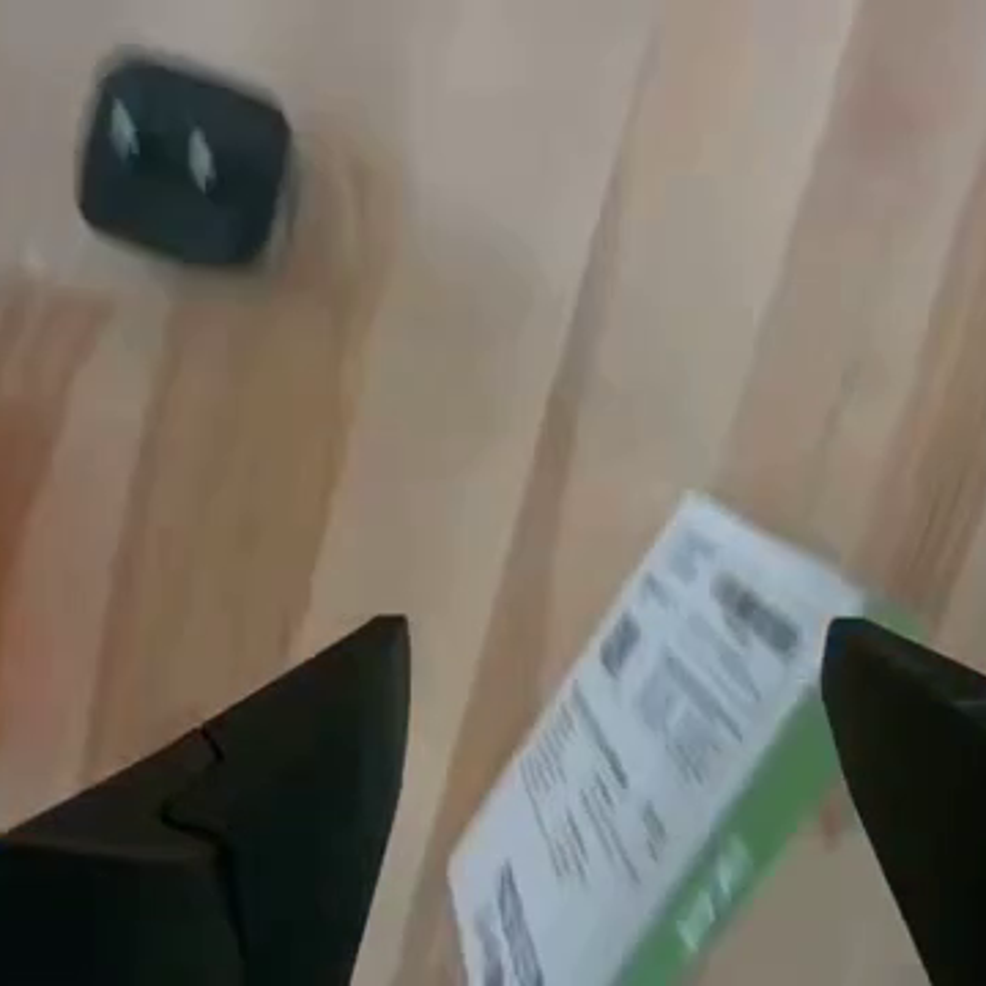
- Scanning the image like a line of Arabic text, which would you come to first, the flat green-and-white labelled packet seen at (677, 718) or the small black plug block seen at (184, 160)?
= the flat green-and-white labelled packet
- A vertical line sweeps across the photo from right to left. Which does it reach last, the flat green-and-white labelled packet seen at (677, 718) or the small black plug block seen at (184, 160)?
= the small black plug block
